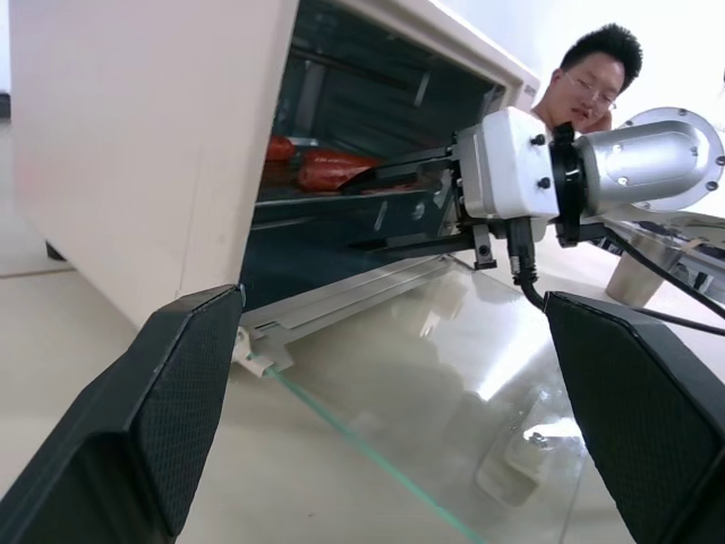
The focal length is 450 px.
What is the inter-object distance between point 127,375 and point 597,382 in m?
0.077

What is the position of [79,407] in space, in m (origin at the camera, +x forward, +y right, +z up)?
(0.059, -0.038, -0.018)

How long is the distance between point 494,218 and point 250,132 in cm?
13.7

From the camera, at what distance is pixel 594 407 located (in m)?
0.080

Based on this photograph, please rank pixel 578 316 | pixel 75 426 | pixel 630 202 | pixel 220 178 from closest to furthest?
pixel 75 426 → pixel 578 316 → pixel 220 178 → pixel 630 202

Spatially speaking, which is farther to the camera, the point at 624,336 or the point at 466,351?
the point at 466,351

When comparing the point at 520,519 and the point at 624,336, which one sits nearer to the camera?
the point at 624,336

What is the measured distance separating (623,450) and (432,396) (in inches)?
7.82

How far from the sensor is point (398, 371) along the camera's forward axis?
0.276m

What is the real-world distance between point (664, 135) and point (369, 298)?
182 mm

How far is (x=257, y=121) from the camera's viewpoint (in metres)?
0.159

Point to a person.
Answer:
(595, 78)

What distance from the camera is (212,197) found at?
0.585ft

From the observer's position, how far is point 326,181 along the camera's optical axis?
1.047 ft

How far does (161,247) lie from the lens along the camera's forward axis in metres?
0.204

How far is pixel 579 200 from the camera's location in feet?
0.817

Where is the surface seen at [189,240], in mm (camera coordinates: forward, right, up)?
(192, -74, 14)

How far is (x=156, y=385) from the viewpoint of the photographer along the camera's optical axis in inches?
2.44
